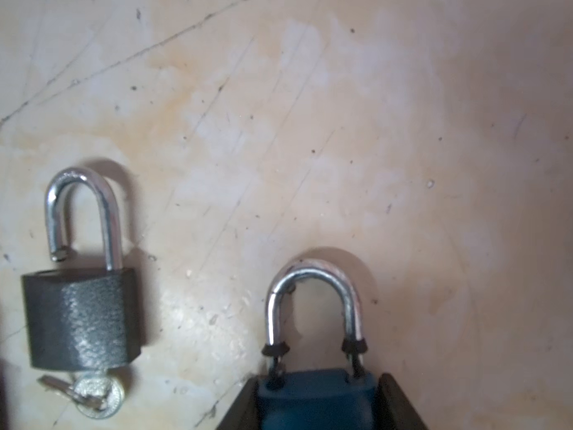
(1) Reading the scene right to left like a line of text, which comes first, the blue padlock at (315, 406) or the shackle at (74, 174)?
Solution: The blue padlock
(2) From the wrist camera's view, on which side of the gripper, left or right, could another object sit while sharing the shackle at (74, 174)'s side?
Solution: Left
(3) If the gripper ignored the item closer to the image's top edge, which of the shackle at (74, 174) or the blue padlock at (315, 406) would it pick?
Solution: The blue padlock
